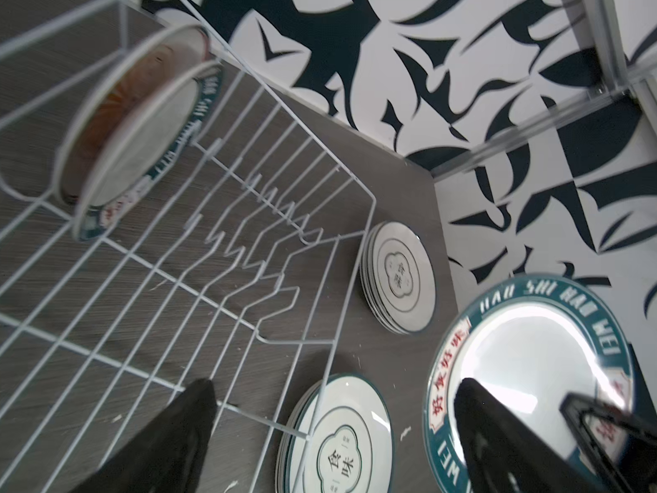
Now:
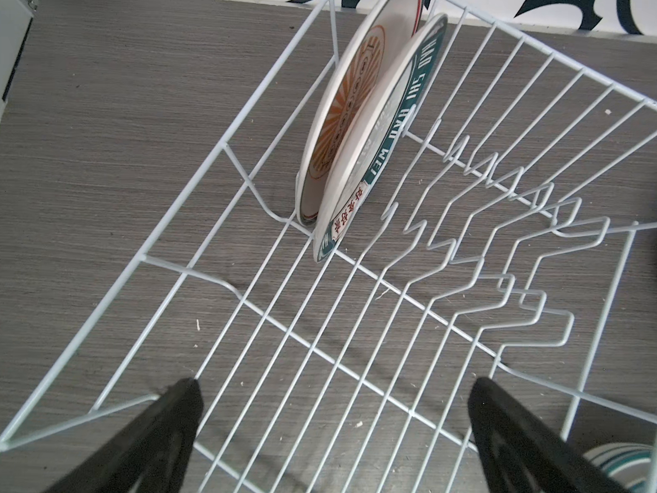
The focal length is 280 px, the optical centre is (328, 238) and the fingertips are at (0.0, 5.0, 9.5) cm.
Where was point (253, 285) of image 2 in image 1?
out of view
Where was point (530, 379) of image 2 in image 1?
[277, 343]
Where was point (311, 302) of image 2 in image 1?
[62, 295]
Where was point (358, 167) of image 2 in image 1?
[134, 157]
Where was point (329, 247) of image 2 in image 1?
[96, 232]
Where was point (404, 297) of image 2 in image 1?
[179, 285]
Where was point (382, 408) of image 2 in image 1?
[144, 394]
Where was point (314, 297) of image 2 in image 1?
[68, 290]
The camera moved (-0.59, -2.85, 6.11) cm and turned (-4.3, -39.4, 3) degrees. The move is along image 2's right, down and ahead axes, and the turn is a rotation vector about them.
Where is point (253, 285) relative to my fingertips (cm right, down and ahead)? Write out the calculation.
In image 1: out of view, so can't triangulate
Estimated depth ≈ 27.3 cm
Right of the camera ≈ -7.4 cm
Down from the camera ≈ 4.4 cm
Offset = (right, down, depth) - fingertips = (-7.4, 4.4, 27.3) - (0.0, 5.0, 9.5) = (-7.4, -0.6, 17.8) cm
Between the fingers? no
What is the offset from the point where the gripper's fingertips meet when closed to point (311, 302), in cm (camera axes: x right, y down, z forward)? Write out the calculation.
In image 1: (62, 295)
Lens distortion: small
With the camera's turn undone = (62, 295) rotated by (4.3, 39.4, -3) degrees = (311, 266)
Disparity in y = 266 - 302 = -36 px
Pixels from centre = 266 - 238 = 28 px
Depth = (focal length · move down - pixels from centre · move ahead) / disparity = (280 · (-2.85) - 28 · 6.11) / (-36) = (-798 - 171.08) / (-36) = -969.08 / (-36) = 26.9 cm
Right of the camera ≈ -1.7 cm
Down from the camera ≈ 5.8 cm
Offset = (right, down, depth) - fingertips = (-1.7, 5.8, 26.9) - (0.0, 5.0, 9.5) = (-1.7, 0.8, 17.4) cm
Between the fingers? no
